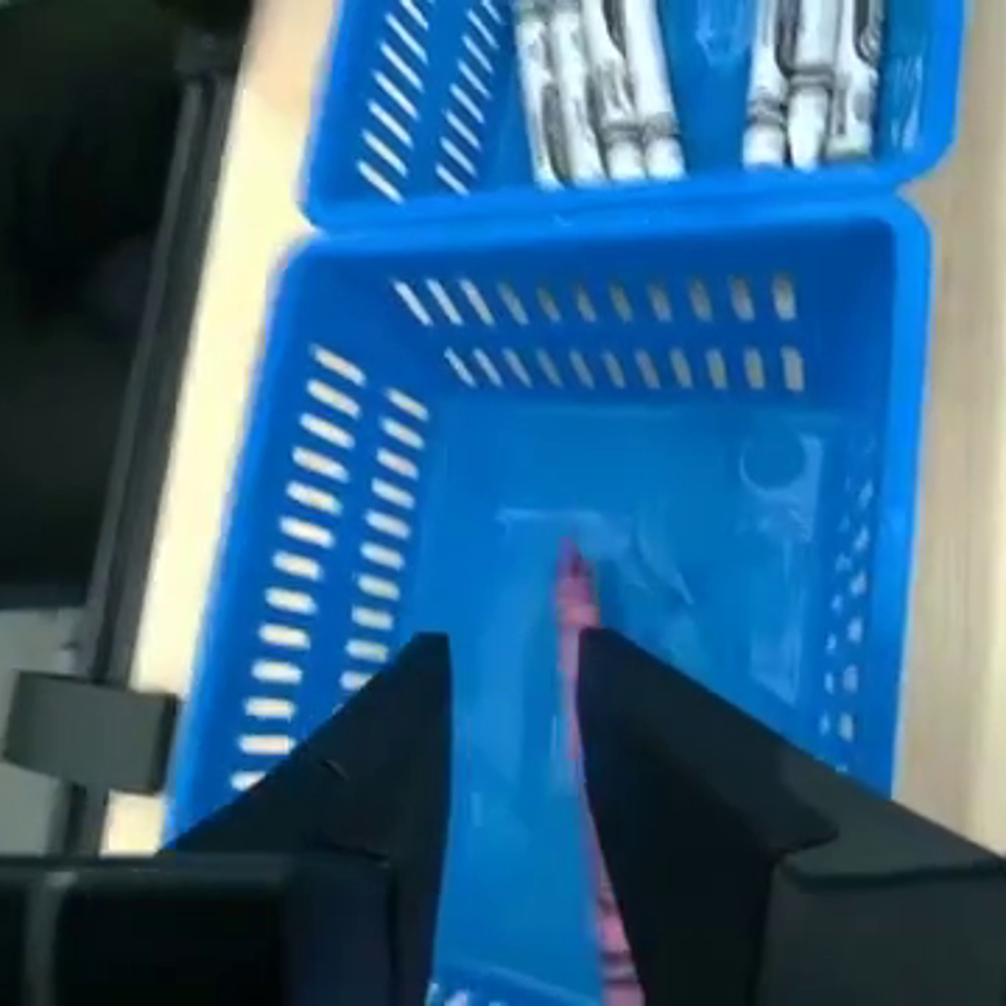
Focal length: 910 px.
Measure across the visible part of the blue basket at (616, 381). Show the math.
Actual size ≈ 10.9 cm
Edge pixels: (222, 556), (904, 612)
Size in pixels = sqrt((904 - 222)^2 + (612 - 556)^2) = 684 px
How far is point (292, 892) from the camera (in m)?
0.035
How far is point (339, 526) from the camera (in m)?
0.186
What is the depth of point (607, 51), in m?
0.210
